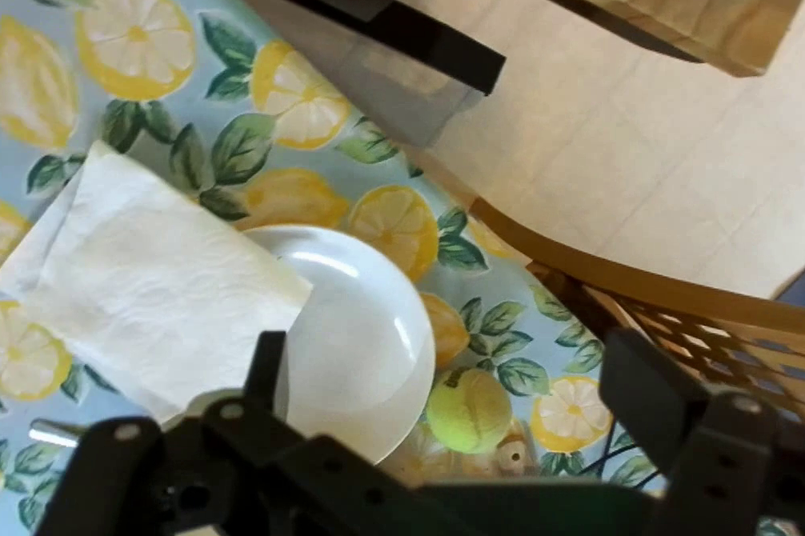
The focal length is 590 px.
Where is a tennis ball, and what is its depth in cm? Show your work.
Location: (469, 410)
Edges: (438, 381), (499, 442)
Size in the image = sqrt((499 - 438)^2 + (442 - 381)^2) = 86 px
Actual size: about 6.7 cm
Depth = focal length * actual size / size in the image = 590 * 6.7 / 86 = 46.0 cm
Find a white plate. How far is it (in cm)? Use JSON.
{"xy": [358, 346], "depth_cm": 45.9}
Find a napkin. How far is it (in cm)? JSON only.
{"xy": [158, 283], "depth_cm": 40.5}
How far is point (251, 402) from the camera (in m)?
0.118
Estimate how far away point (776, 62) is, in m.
1.229
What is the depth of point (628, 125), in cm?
121.2
